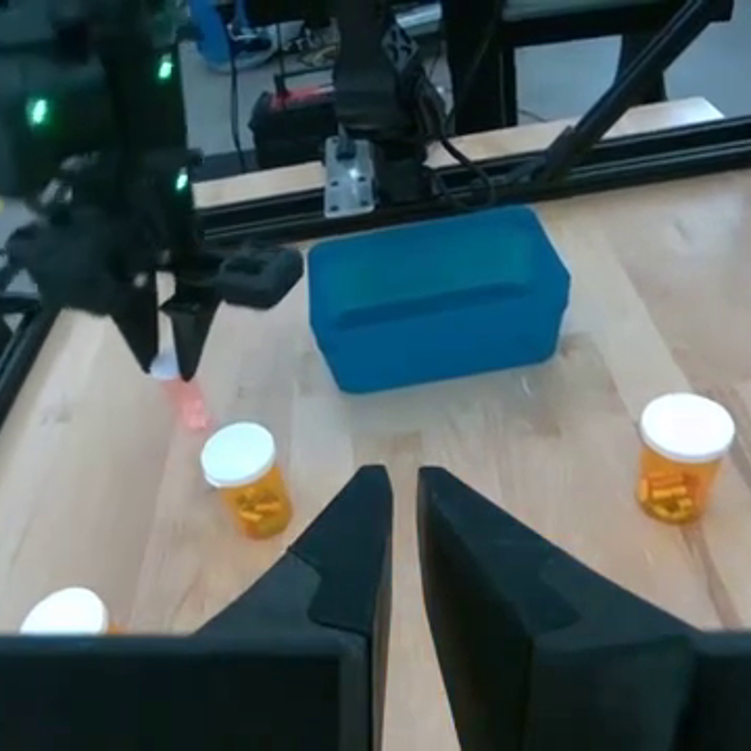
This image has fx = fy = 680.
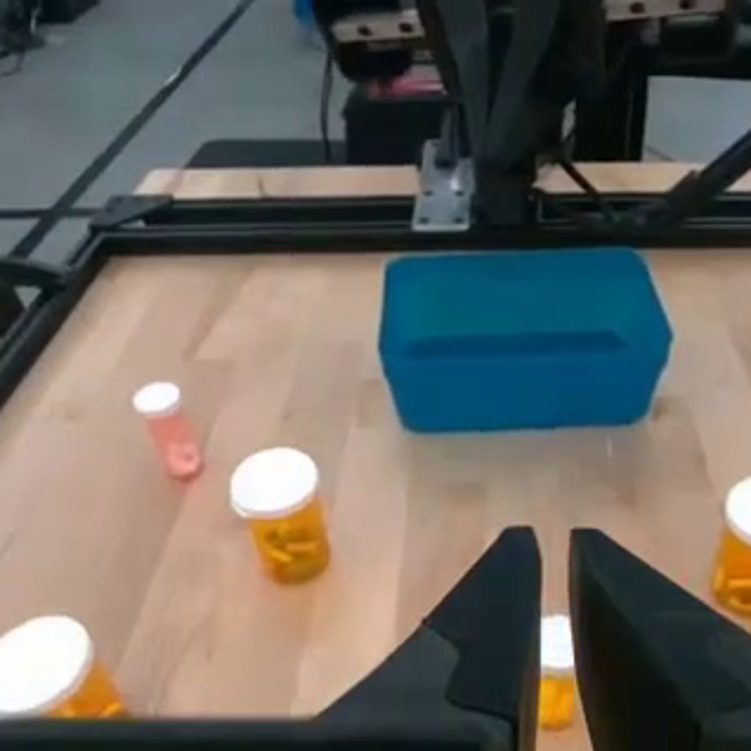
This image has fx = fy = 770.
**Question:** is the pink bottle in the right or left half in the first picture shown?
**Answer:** left

